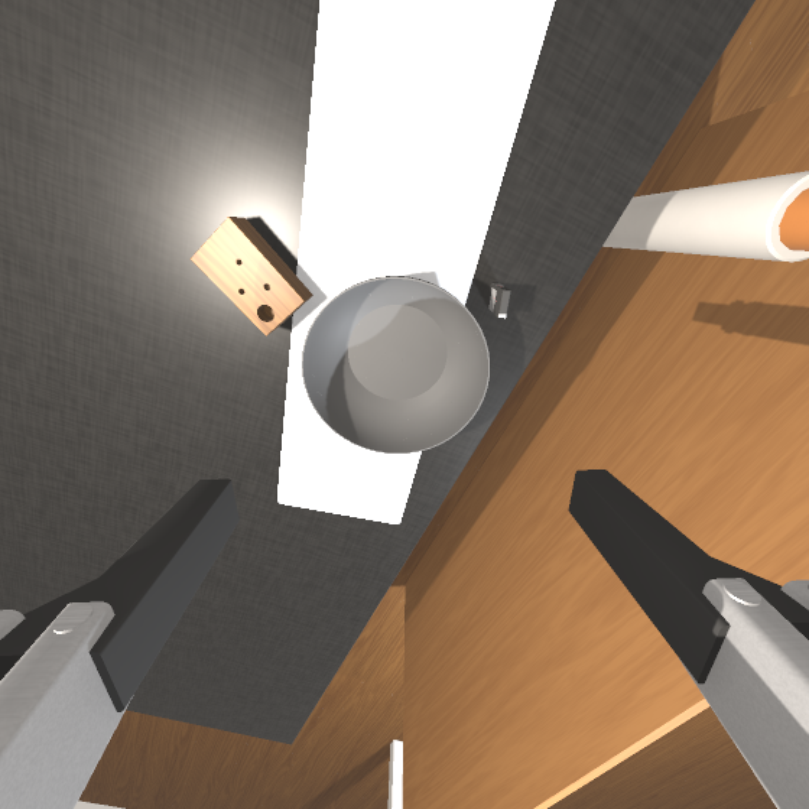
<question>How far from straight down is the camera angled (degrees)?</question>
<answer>about 26 degrees</answer>
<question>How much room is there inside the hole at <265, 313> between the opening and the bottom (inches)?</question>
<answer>about 0.9 in</answer>
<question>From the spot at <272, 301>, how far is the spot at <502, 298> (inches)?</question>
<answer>about 10.1 in</answer>
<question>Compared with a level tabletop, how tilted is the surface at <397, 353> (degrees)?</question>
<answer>about 0 degrees</answer>
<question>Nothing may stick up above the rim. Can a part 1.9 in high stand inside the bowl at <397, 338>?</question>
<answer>yes</answer>
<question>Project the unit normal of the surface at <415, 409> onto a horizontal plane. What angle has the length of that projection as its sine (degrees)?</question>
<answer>about 42 degrees</answer>
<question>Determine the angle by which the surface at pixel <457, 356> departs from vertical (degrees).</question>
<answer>about 49 degrees</answer>
